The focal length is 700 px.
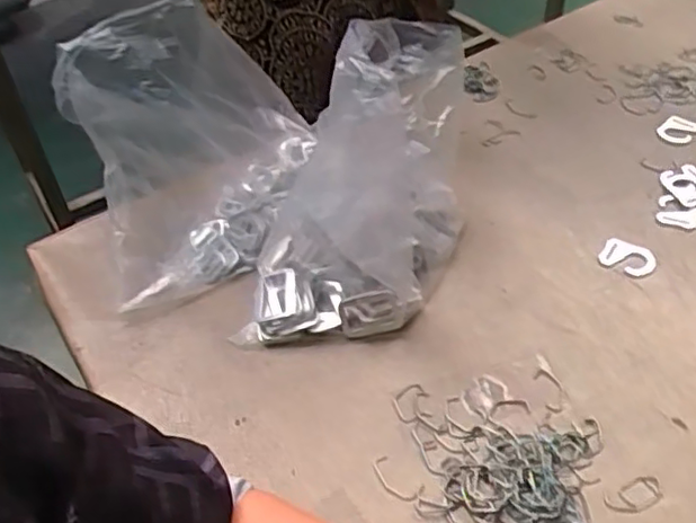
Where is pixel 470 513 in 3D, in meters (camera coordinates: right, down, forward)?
(0.083, 0.170, 0.484)

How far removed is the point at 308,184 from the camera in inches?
21.94

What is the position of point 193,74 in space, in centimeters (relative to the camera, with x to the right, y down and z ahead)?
(-13.7, -16.5, 61.4)

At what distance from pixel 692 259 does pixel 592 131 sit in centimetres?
21.2

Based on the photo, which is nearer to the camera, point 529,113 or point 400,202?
point 400,202

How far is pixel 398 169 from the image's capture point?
0.61 m

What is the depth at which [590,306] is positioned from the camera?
60.7 centimetres

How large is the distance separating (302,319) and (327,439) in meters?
0.10

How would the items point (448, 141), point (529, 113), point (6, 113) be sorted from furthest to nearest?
point (6, 113), point (529, 113), point (448, 141)

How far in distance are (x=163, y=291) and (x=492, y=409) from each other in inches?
11.84

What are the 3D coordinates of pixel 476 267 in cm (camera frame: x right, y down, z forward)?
(11.7, 0.6, 64.6)

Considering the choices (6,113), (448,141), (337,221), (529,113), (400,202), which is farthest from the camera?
(6,113)

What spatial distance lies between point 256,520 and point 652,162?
0.58 metres

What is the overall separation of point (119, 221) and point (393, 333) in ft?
0.85

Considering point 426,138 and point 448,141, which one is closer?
point 426,138

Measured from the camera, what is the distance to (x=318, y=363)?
1.906 ft

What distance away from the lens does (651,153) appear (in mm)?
763

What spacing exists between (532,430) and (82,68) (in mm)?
456

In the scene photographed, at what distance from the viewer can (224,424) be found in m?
0.55

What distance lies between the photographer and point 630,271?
0.64 meters

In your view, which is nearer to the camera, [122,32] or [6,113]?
[122,32]

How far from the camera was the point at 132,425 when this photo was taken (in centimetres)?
33.4

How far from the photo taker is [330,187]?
556 mm
